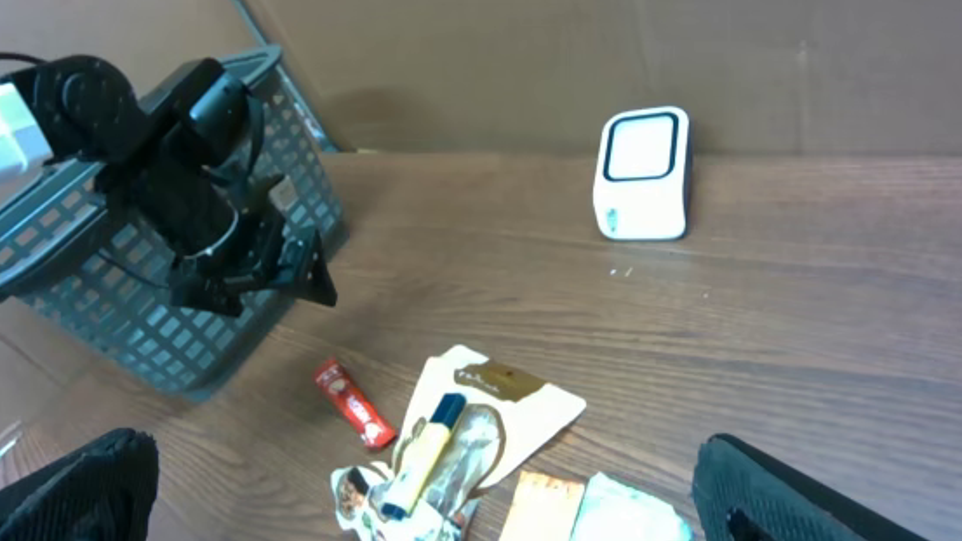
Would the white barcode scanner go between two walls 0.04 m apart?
No.

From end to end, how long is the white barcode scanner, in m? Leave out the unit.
0.138

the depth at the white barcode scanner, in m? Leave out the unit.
0.564

